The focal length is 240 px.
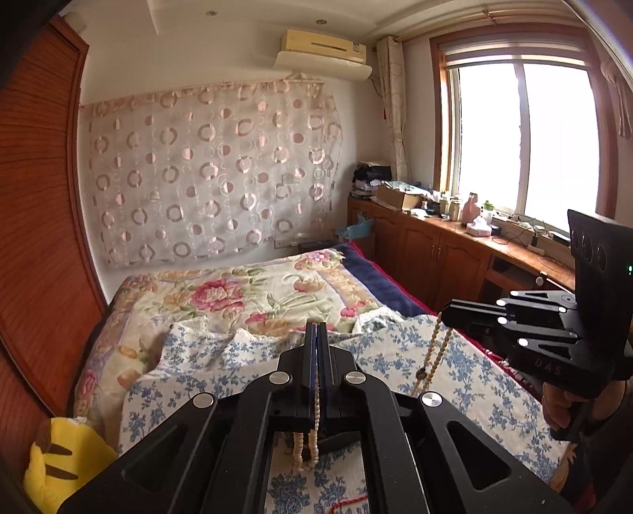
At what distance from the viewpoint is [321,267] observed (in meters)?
1.407

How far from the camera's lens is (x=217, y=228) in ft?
6.341

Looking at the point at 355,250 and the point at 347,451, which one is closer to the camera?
the point at 347,451

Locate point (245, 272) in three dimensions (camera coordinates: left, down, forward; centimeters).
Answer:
(39.5, 1.7, 132.9)

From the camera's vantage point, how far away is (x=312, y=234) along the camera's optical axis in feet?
7.487

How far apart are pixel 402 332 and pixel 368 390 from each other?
0.458 metres

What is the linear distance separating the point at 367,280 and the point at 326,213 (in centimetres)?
115.9

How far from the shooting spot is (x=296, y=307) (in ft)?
3.441

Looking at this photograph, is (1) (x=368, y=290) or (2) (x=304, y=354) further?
(1) (x=368, y=290)

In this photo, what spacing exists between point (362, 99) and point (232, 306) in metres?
2.205

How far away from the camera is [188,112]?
4.696ft

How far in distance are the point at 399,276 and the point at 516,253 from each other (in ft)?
3.147

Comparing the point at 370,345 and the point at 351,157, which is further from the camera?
the point at 351,157

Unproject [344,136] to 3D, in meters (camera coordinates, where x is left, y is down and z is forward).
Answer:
(-0.268, -1.254, 2.044)

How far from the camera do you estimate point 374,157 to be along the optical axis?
2.247m

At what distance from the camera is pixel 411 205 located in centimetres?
172.8

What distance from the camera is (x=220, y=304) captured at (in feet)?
3.476

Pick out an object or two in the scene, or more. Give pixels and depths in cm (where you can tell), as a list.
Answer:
- bed (198, 356): 71.7 cm
- red cord (355, 500)
- yellow plush toy (59, 463)
